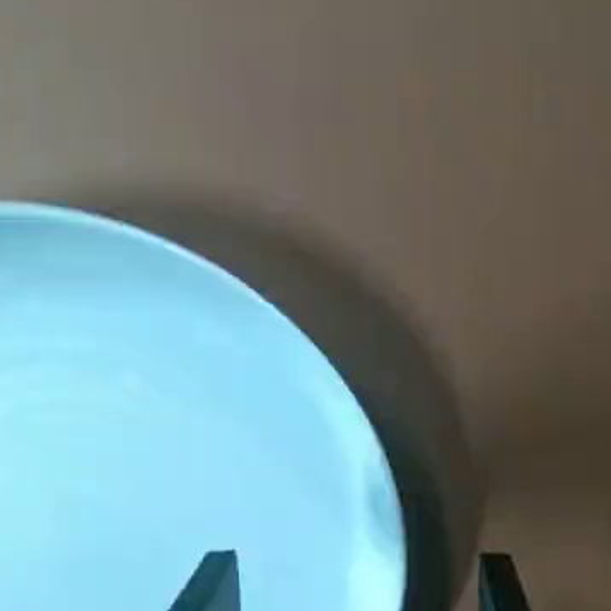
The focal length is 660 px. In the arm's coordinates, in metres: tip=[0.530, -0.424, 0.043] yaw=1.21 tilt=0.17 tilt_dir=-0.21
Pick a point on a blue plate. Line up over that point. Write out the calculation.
Blue plate: at (86, 412)
Going straight down, the gripper lands at: (365, 509)
Gap right in the picture: about -0.075 m
Gap up in the picture: about 0.029 m
Picture right, in the arm's axes = (cos(yaw), sin(yaw)) = (cos(1.21), sin(1.21)) = (0.353, 0.936)
Picture up, in the arm's axes = (-sin(yaw), cos(yaw)) = (-0.936, 0.353)
Move = gap right * picture right + gap up * picture up = -0.075 * (0.353, 0.936) + 0.029 * (-0.936, 0.353) = (-0.054, -0.060) m
Goal = tip + move = (0.530, -0.424) + (-0.054, -0.060) = (0.476, -0.484) m
Length of the move = sqrt((-0.054)^2 + (-0.060)^2) = 0.081 m
Lined up to begin with (within 0.02 m)? 0.081 >= 0.02, so no
